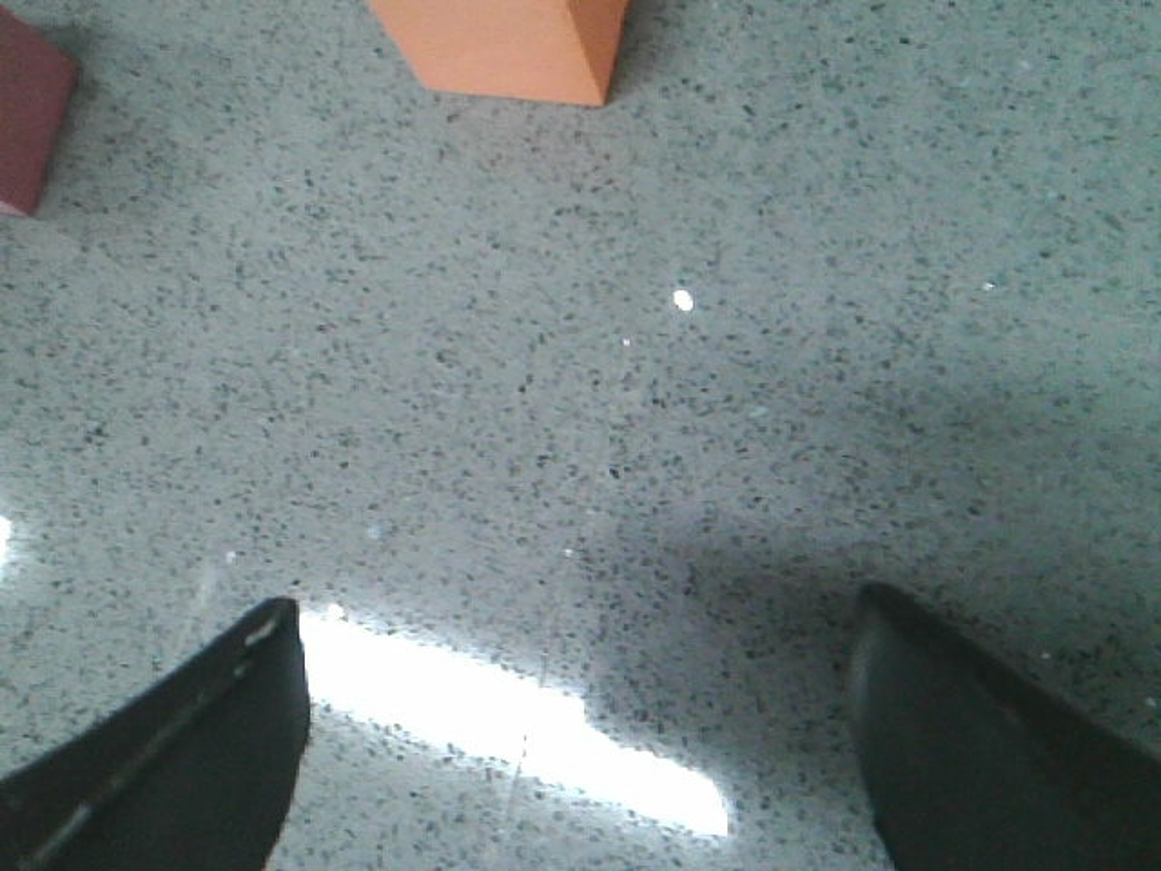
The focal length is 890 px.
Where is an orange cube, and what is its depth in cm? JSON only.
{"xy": [530, 49], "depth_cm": 26.3}
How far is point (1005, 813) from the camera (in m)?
0.079
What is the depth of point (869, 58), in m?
0.270
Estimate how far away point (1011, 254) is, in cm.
25.0
